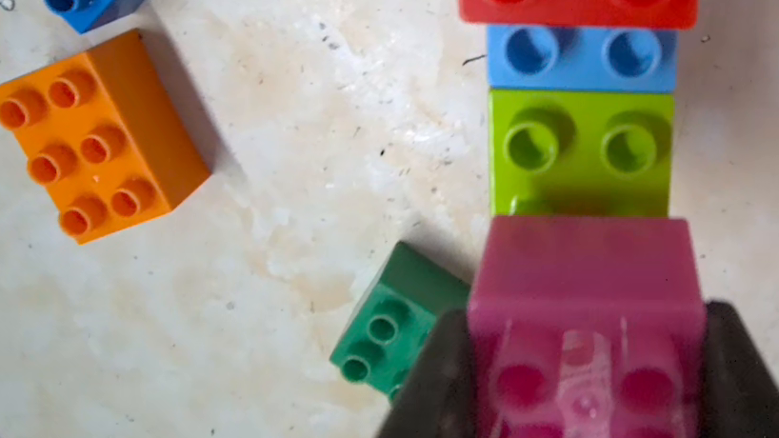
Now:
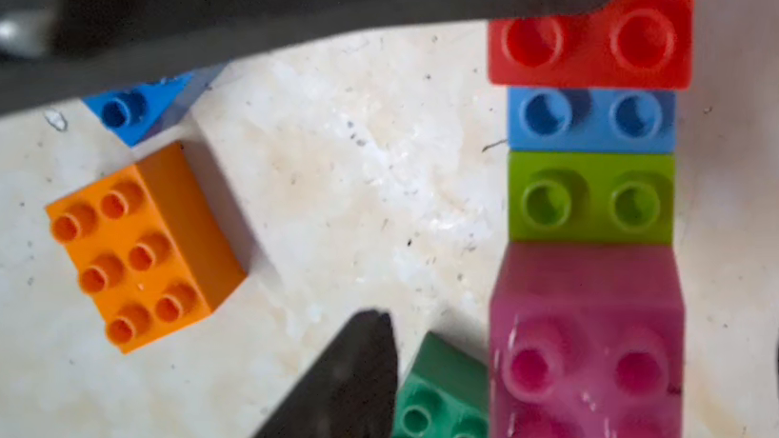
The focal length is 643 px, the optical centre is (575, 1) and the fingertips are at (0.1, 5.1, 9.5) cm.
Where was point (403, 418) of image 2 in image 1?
[369, 327]
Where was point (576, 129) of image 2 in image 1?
[563, 67]
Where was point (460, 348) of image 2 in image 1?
[430, 258]
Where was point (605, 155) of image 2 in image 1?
[596, 94]
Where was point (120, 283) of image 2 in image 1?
[73, 174]
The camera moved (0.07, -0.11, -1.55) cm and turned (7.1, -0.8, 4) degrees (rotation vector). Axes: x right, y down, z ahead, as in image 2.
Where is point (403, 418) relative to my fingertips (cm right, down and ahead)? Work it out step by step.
Match in image 1: (369, 327)
Lens distortion: small, but non-square pixels can throw off triangulation
Depth: about 18.6 cm
Right of the camera: about -5.0 cm
Down from the camera: about 11.3 cm
From the fingertips = (right, down, depth) - fingertips = (-5.0, 11.3, 18.6) - (0.1, 5.1, 9.5) = (-5.1, 6.2, 9.1) cm
Between the fingers? no
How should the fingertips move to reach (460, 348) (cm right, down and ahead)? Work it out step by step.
Match in image 1: (430, 258)
Lens distortion: small, but non-square pixels can throw off triangulation
Depth: about 20.9 cm
Right of the camera: about -3.8 cm
Down from the camera: about 10.5 cm
From the fingertips = (right, down, depth) - fingertips = (-3.8, 10.5, 20.9) - (0.1, 5.1, 9.5) = (-3.9, 5.4, 11.4) cm
Between the fingers? no
